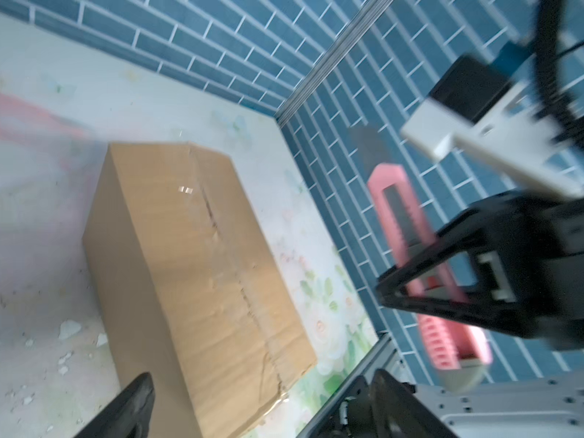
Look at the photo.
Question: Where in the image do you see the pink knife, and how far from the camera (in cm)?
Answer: (x=412, y=243), 18.5 centimetres

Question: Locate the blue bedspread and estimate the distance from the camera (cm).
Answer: Blue bedspread not found.

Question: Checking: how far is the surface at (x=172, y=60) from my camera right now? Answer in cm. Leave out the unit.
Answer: 56.8

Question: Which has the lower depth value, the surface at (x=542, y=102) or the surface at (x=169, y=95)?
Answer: surface at (x=542, y=102)

